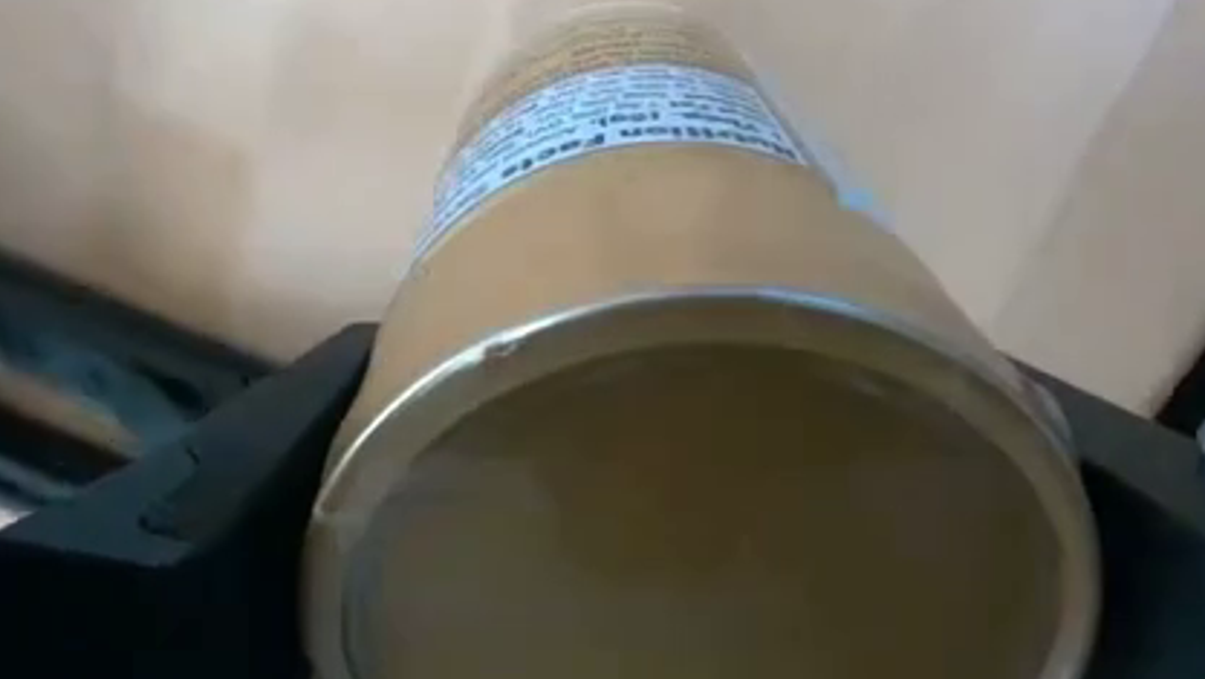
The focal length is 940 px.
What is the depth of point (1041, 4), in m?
0.20
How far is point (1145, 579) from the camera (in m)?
0.07
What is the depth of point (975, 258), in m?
0.23
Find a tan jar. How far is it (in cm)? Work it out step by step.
Pixel: (700, 405)
Edges: (371, 362), (1009, 362)
Span in the image = 1009 - 371 = 638 px
Physical span: about 4.8 cm
Depth = focal length * physical span / span in the image = 940 * 4.8 / 638 = 7.1 cm
